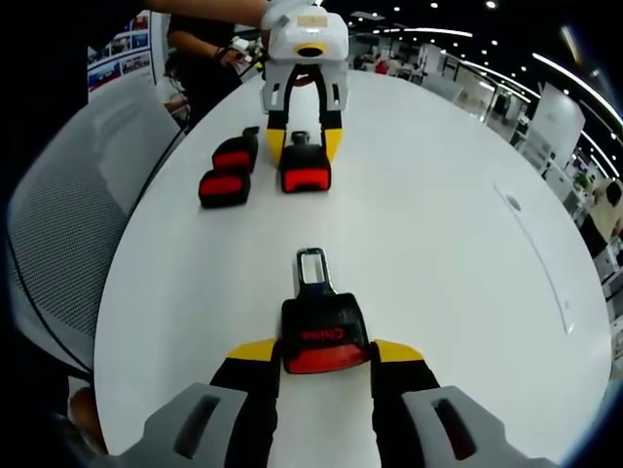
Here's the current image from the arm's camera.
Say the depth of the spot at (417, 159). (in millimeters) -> Around 283 mm.
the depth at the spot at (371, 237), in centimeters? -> Around 18.3 cm.
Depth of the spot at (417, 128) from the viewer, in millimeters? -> Around 381 mm.
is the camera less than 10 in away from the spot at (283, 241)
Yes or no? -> Yes.
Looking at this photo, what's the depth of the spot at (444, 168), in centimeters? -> Around 27.9 cm.
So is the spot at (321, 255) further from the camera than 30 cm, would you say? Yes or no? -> No.
